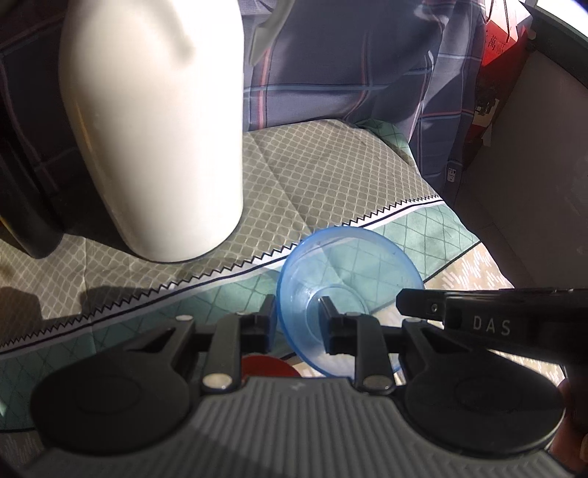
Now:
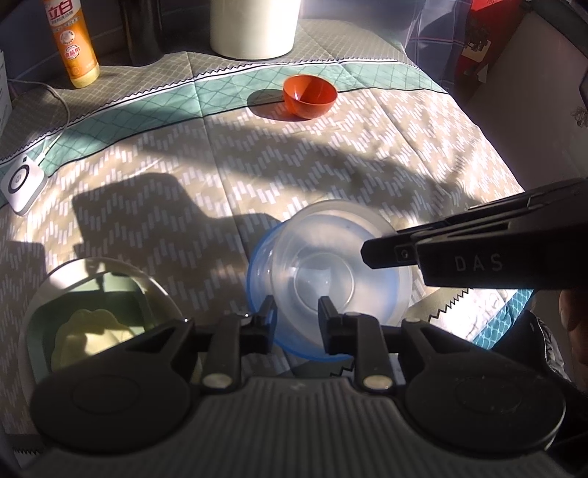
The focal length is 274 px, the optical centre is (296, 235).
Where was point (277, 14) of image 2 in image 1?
[195, 187]
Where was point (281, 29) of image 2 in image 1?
[211, 206]
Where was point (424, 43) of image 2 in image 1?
[429, 122]
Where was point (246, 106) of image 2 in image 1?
hidden
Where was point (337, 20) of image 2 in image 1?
[316, 122]
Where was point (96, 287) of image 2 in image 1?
out of view
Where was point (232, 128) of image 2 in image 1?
hidden
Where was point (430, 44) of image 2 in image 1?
[436, 121]
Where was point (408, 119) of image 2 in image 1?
hidden
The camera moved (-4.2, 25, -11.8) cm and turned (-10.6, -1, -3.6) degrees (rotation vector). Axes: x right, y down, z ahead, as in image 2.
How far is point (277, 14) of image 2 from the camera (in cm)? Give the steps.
In image 1: (195, 187)
Lens distortion: too large to triangulate
Depth by eye ≈ 30.6 cm
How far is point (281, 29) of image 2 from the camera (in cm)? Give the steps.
In image 1: (211, 206)
Lens distortion: too large to triangulate
Depth by eye ≈ 33.5 cm
